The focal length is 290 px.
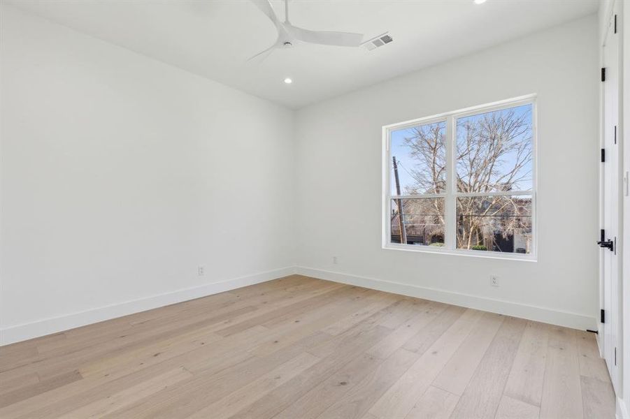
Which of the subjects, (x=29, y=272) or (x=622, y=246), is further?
(x=29, y=272)

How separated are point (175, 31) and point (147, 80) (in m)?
0.80

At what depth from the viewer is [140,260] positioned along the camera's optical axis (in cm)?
335

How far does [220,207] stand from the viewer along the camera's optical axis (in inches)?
163

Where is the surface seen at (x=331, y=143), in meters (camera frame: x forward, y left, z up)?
(4.73, -0.28, 1.08)

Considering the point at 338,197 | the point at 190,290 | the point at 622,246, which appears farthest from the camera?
the point at 338,197

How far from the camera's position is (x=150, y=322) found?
3014 millimetres

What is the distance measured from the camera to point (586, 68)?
2697mm

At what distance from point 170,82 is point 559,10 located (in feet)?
13.6

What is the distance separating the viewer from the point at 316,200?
4.94 metres

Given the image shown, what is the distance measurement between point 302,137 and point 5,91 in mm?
3636

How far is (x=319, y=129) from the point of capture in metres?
4.91

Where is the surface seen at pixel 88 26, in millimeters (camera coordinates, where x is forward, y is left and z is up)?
(2852, 2237, 1812)

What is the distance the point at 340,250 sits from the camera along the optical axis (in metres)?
4.62

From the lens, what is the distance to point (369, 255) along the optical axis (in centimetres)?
426

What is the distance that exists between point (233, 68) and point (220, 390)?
355cm

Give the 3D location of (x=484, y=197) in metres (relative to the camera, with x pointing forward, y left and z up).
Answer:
(3.39, -1.99, 0.14)

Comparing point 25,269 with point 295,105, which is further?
point 295,105

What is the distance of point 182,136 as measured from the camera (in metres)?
3.75

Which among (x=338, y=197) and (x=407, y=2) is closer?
(x=407, y=2)

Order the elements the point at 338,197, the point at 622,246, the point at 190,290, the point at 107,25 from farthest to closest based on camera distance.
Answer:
the point at 338,197, the point at 190,290, the point at 107,25, the point at 622,246

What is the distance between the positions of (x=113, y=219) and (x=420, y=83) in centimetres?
403

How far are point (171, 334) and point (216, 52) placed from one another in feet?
10.1
